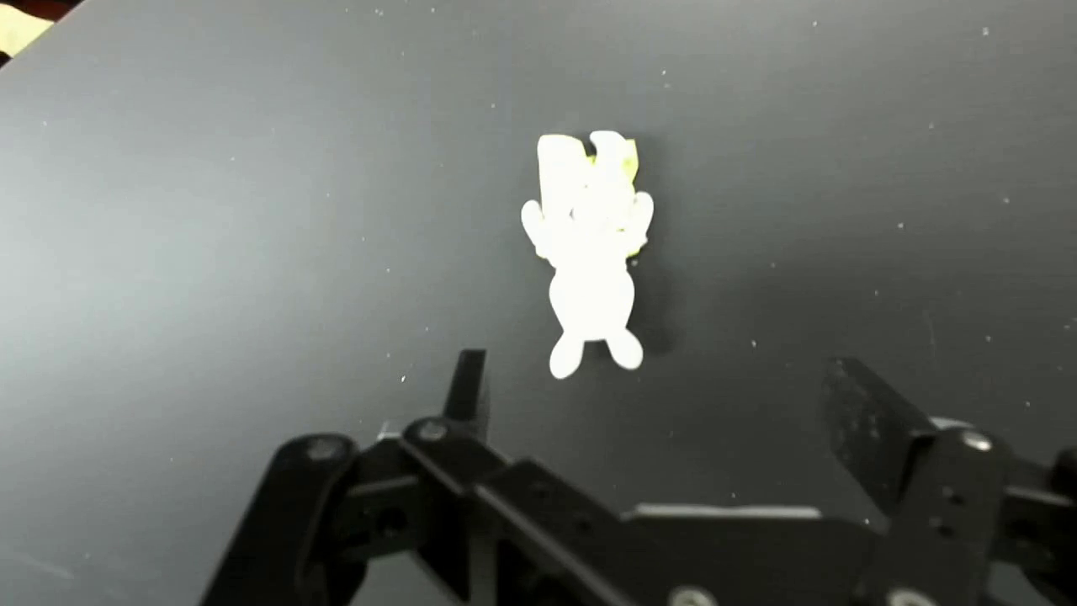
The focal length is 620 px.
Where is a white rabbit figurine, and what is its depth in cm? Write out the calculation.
Location: (589, 221)
Edge pixels: (578, 141), (604, 340)
Apparent size = sqrt((604 - 578)^2 + (340 - 141)^2) = 201 px
True size: about 8.1 cm
Depth = focal length * true size / apparent size = 620 * 8.1 / 201 = 25.0 cm
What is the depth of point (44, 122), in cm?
29.3
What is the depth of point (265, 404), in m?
0.310
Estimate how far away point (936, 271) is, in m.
0.240
